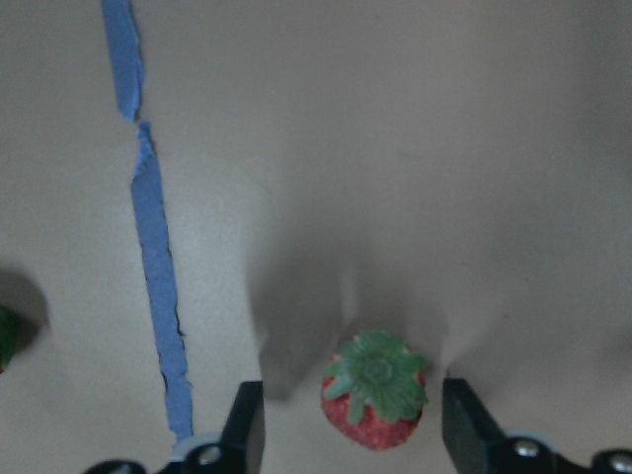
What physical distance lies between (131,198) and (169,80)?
3.8 cm

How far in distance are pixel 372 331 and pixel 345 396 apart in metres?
0.023

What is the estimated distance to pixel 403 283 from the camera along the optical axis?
0.145 m

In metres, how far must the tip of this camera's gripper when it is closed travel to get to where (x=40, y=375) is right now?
0.110

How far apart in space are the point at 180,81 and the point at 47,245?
0.226 feet

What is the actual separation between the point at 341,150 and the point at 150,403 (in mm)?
110

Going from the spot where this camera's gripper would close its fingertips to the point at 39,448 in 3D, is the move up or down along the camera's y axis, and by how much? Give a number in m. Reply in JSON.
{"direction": "down", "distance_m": 0.020}

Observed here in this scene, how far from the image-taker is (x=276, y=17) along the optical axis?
12.7 centimetres

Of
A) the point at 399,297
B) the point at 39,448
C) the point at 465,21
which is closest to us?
the point at 465,21

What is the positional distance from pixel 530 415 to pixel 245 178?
124 mm

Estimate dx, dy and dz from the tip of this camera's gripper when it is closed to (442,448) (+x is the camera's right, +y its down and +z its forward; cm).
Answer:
(3.2, 1.6, 0.0)

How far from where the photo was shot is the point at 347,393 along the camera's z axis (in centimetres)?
13.8

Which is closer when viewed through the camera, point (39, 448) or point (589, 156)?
point (589, 156)

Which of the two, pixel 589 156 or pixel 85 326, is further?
pixel 85 326

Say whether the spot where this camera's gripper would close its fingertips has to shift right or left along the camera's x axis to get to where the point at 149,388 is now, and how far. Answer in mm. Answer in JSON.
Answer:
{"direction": "left", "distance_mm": 71}

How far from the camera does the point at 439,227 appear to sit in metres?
0.140

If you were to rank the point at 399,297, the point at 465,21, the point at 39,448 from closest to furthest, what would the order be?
the point at 465,21 → the point at 399,297 → the point at 39,448

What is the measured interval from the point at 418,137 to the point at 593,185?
0.054 meters

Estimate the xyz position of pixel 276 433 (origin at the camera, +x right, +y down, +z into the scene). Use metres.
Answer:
(-0.015, 0.068, 0.161)

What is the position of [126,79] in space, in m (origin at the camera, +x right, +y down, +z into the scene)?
(-0.055, -0.046, 0.133)

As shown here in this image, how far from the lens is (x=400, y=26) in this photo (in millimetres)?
126

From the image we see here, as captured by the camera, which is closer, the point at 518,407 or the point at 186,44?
the point at 186,44

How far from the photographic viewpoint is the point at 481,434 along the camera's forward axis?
118 mm

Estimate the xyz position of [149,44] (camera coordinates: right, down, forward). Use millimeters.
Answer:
(-48, -55, 130)

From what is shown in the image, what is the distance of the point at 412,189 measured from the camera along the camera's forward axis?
0.451 ft

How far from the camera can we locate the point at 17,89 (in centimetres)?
13.5

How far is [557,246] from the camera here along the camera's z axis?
0.458ft
